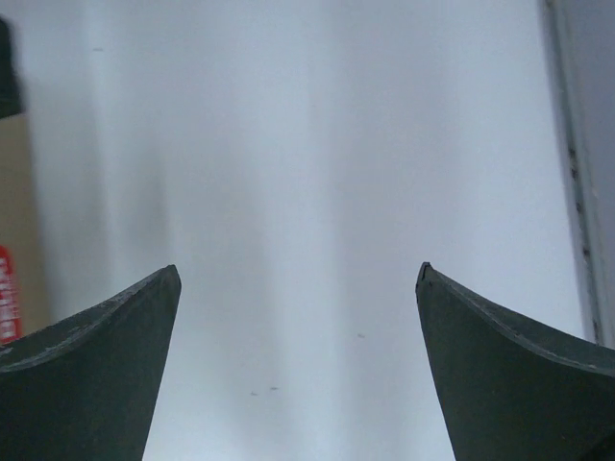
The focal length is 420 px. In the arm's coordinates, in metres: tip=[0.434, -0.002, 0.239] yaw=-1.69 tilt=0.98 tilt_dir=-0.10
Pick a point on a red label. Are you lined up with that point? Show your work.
Red label: at (0, 263)
Spot straight below the gripper: (303, 270)
Offset right in the image: about -0.222 m
Offset up in the image: about 0.005 m
Image right, in the arm's axes = (cos(yaw), sin(yaw)) = (cos(-1.69), sin(-1.69)) = (-0.119, -0.993)
Image up, in the arm's axes = (-sin(yaw), cos(yaw)) = (0.993, -0.119)
Move = offset right * image right + offset up * image up = -0.222 * (-0.119, -0.993) + 0.005 * (0.993, -0.119) = (0.031, 0.220) m
Target = tip + move = (0.434, -0.002) + (0.031, 0.220) = (0.465, 0.218) m
Length of the move = sqrt(0.031^2 + 0.220^2) = 0.222 m
Lined up (within 0.02 m)? 0.222 >= 0.02, so no
